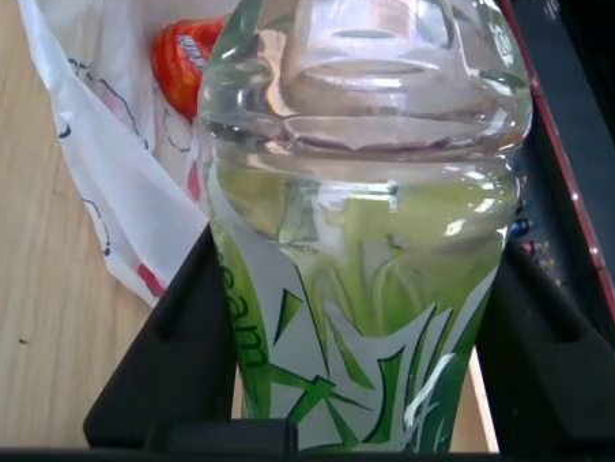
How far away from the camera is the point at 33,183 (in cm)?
20.7

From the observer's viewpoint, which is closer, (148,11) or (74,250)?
(74,250)

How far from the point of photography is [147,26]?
0.318m

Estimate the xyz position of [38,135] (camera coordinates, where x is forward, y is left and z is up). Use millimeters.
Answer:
(216, 127, 45)

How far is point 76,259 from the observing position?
0.727 ft

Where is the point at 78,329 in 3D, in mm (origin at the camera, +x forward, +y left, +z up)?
(214, 107, -46)

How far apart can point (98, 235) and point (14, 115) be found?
0.065m

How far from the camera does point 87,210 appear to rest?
234mm

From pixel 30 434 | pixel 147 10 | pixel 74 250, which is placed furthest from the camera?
pixel 147 10

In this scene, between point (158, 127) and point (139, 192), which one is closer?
point (139, 192)

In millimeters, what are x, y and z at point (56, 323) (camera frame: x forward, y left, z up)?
(204, 112, -41)

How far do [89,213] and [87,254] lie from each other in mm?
22

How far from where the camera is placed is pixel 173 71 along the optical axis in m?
0.322

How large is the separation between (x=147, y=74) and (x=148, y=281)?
15.5cm

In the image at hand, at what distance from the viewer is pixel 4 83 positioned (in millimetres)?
203

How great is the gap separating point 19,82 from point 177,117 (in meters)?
0.140

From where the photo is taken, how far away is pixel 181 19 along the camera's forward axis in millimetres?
339

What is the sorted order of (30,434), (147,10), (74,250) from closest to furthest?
(30,434)
(74,250)
(147,10)

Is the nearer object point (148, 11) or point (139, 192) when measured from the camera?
point (139, 192)

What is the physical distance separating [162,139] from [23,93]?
114 millimetres

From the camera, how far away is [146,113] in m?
0.297

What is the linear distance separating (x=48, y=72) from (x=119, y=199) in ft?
0.205

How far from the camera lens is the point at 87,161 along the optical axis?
208 mm
